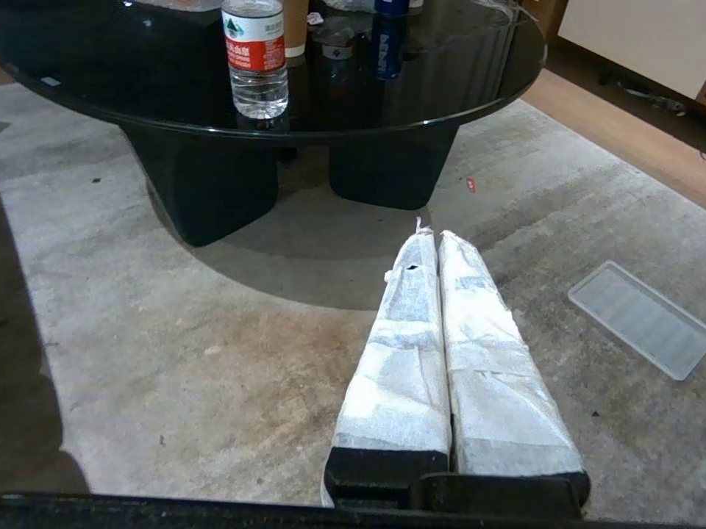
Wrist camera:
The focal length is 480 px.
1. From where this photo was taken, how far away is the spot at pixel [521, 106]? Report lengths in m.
It's roughly 1.574 meters from the lens.
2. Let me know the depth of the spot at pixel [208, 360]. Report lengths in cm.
84.6 centimeters from the camera.
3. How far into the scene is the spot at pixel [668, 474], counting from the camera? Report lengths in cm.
Roughly 72.4 centimeters from the viewpoint.
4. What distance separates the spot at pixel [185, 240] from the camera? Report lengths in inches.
About 39.5 inches from the camera.
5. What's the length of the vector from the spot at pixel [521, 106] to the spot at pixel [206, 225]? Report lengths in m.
approx 1.136 meters
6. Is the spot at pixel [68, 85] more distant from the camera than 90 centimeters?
No.
